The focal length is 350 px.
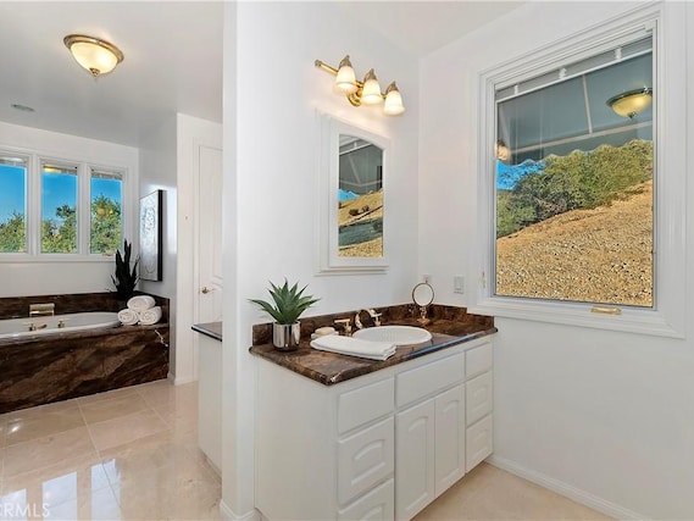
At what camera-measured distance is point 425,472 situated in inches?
63.5

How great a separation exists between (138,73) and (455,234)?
8.84ft

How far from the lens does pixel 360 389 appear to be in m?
1.35

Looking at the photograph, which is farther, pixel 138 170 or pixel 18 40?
pixel 138 170

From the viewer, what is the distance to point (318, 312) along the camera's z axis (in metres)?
1.93

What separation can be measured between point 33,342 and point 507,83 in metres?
4.14

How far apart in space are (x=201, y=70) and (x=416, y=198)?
1913mm

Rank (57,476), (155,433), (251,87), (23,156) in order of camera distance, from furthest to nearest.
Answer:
(23,156), (155,433), (57,476), (251,87)

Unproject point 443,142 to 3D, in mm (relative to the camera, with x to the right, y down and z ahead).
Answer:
(660, -818, 2424)

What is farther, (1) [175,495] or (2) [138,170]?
(2) [138,170]

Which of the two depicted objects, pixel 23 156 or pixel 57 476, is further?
pixel 23 156

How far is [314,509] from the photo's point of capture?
1.33 metres

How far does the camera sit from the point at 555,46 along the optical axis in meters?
1.98

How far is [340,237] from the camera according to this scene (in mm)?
2022

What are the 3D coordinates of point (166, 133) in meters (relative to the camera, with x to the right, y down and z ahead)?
(-1.92, -1.34, 3.57)

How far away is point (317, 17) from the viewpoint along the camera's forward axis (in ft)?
6.26

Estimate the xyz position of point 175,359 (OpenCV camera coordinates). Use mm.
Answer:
(-1752, 1003, 3429)

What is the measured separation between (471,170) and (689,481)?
184cm

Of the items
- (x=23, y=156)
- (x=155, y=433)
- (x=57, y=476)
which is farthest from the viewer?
(x=23, y=156)

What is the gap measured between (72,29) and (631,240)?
3.42m

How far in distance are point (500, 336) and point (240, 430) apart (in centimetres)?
158

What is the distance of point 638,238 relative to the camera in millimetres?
1778

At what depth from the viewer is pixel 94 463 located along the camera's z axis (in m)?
2.04
